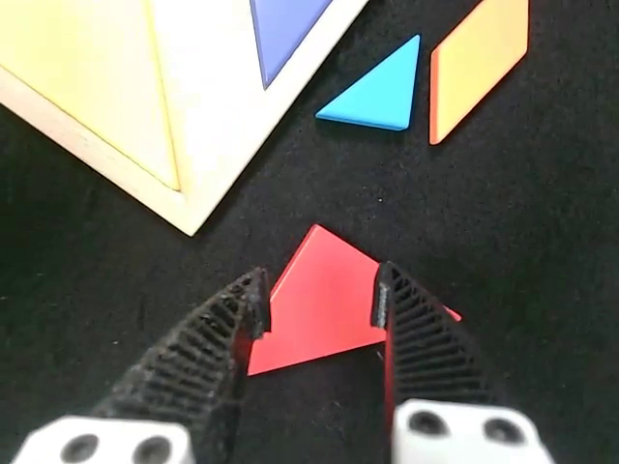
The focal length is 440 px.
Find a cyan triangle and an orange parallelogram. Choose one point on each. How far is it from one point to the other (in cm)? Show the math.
Cyan triangle: pixel (380, 91), depth ≈ 16.0 cm
Orange parallelogram: pixel (478, 66), depth ≈ 16.4 cm
Difference across the image ≈ 3.8 cm
Depth difference = 16.4 - 16.0 = 0.4 cm
Distance = sqrt(difference across the image^2 + depth difference^2) = sqrt(3.8^2 + 0.4^2) = 3.8 cm
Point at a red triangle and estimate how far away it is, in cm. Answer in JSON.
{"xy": [325, 319], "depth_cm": 16.6}
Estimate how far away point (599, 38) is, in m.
0.18
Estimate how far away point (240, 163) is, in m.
0.16
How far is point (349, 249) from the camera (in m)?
0.17
